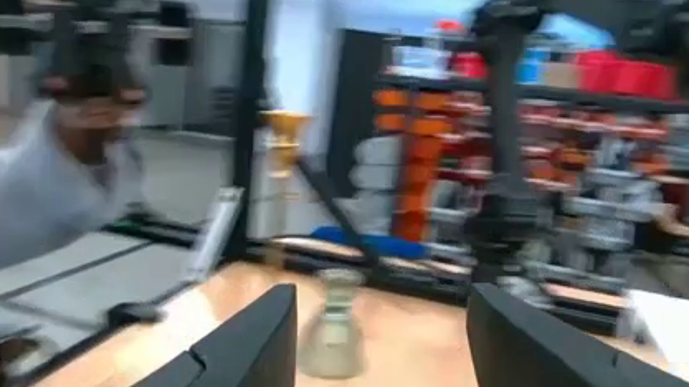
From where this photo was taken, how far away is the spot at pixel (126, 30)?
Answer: Around 366mm.
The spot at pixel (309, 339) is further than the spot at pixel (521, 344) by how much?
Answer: Around 427mm.
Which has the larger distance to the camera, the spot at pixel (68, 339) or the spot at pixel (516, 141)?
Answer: The spot at pixel (516, 141).
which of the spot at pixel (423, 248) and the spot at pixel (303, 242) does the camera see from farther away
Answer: The spot at pixel (423, 248).
